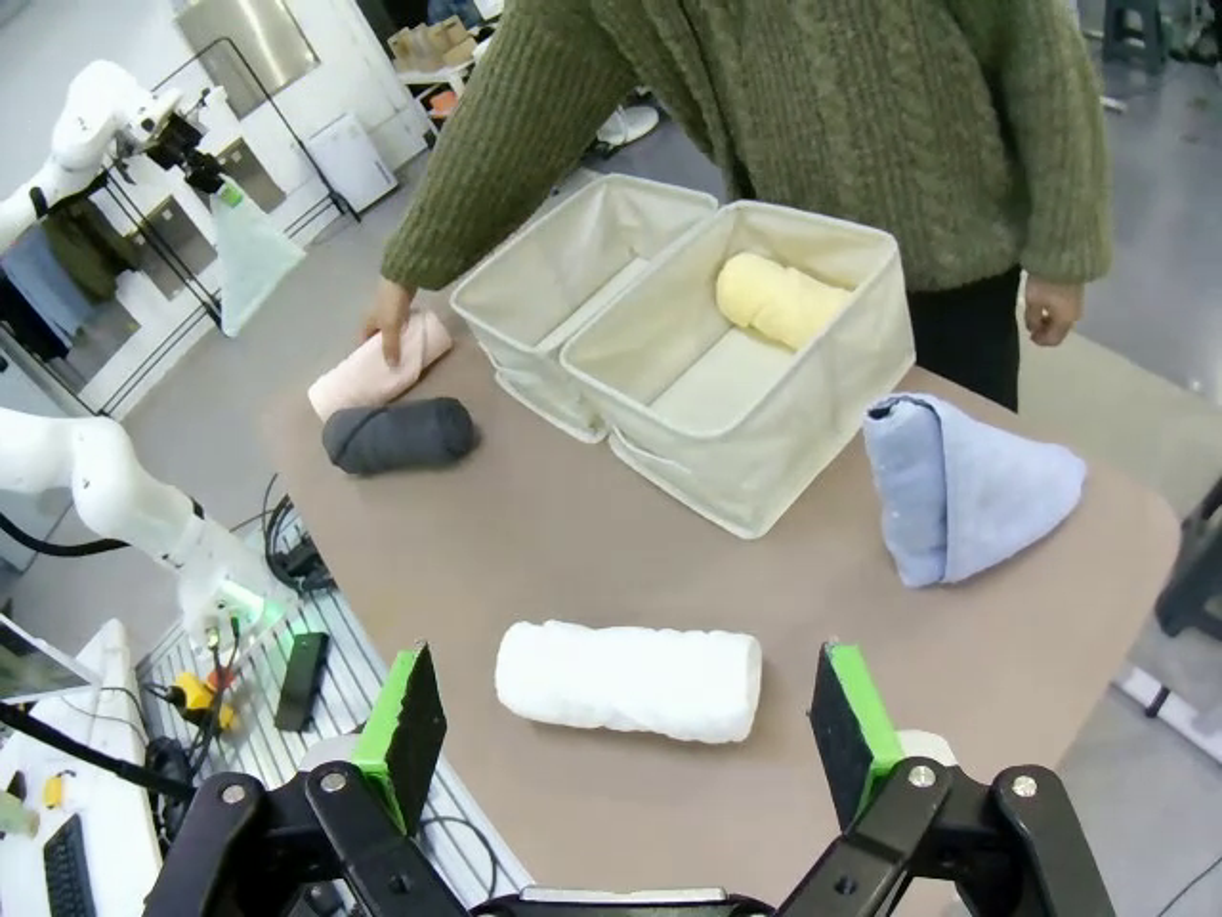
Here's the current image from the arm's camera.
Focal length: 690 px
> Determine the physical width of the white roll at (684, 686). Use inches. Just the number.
3.2
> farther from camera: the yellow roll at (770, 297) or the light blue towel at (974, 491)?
yellow roll
